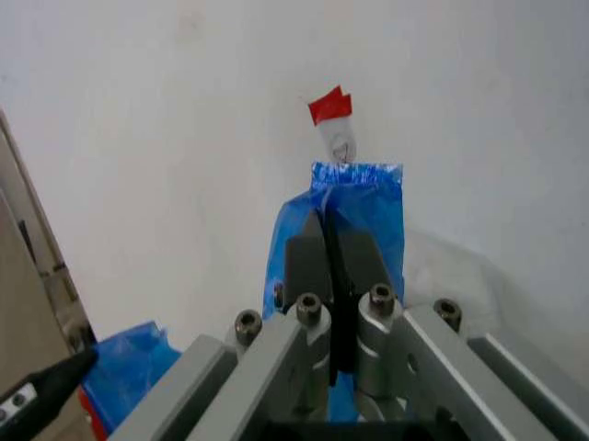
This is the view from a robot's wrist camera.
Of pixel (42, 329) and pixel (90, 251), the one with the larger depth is pixel (42, 329).
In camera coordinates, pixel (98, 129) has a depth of 61.6cm.
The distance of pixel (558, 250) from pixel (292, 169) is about 34.5cm.
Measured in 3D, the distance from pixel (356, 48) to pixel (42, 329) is 216.7cm.
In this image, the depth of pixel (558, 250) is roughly 34.7cm.
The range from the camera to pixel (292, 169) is 46.3cm.
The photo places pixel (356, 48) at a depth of 38.7cm.
